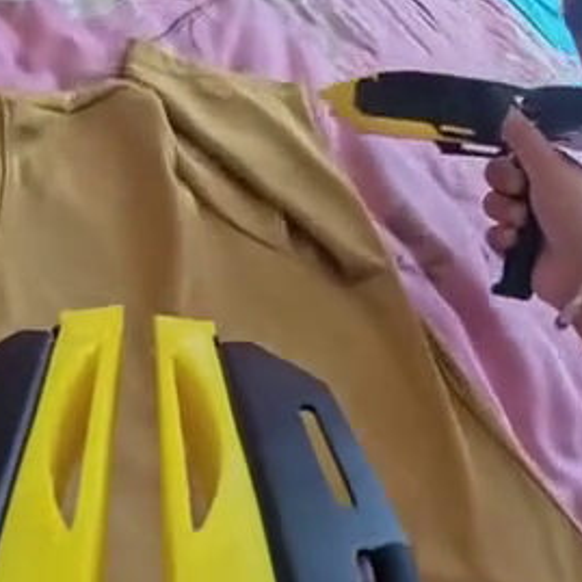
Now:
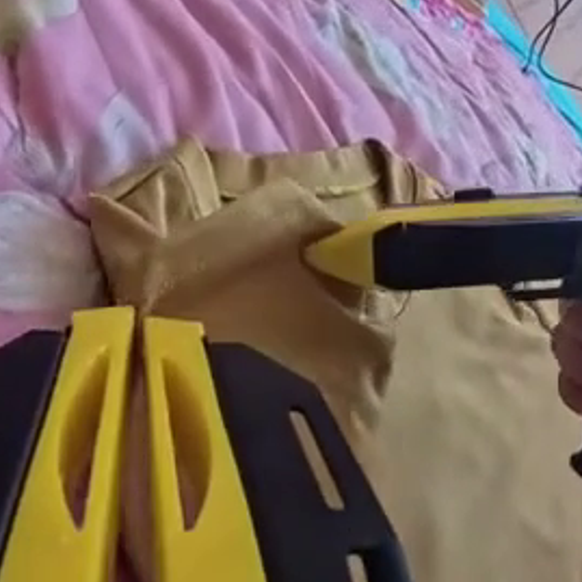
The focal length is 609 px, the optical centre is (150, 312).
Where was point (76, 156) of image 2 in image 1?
out of view
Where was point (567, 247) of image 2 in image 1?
moved
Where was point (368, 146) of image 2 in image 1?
out of view
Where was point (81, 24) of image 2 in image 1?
out of view
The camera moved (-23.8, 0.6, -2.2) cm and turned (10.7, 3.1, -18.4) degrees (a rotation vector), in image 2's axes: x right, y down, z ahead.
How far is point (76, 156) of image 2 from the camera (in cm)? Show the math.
Same point in image 1: out of view, so can't triangulate
Depth by eye ~ 24.9 cm
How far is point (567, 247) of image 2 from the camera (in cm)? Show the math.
Same point in image 1: it moved, so can't triangulate
Depth by eye ~ 17.1 cm
